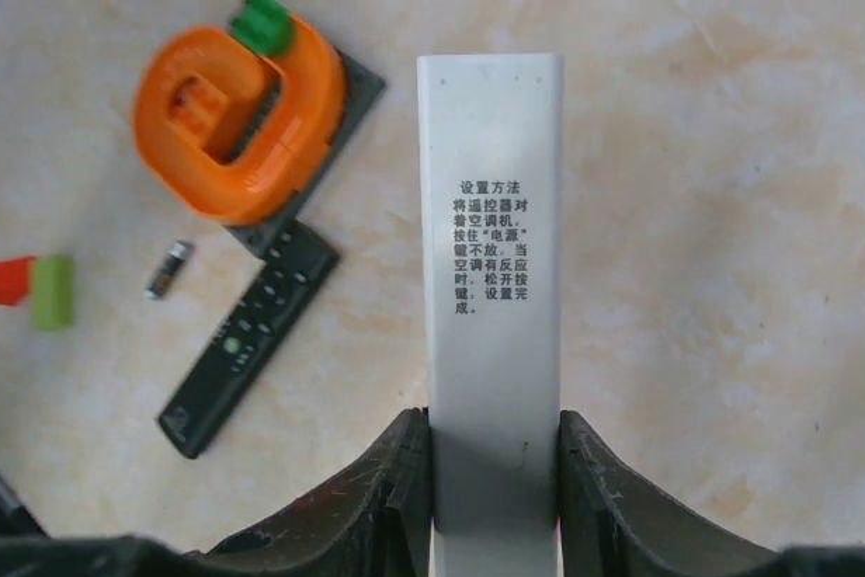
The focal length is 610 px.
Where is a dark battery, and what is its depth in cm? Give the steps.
Position in the image: (181, 249)
Endpoints: (152, 298), (186, 241)
Size in the image = √((186 - 152)² + (298 - 241)²) = 66 px
Actual size ≈ 4.4 cm
Distance = focal length × actual size / size in the image = 610 × 4.4 / 66 = 40.7 cm
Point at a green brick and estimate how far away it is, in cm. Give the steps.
Position in the image: (49, 305)
Endpoints: (51, 256), (51, 330)
Size in the image = 330 - 256 = 74 px
Actual size ≈ 5.2 cm
Distance = focal length × actual size / size in the image = 610 × 5.2 / 74 = 42.9 cm
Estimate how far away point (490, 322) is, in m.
0.126
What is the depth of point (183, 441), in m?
0.355
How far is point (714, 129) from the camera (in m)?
0.283
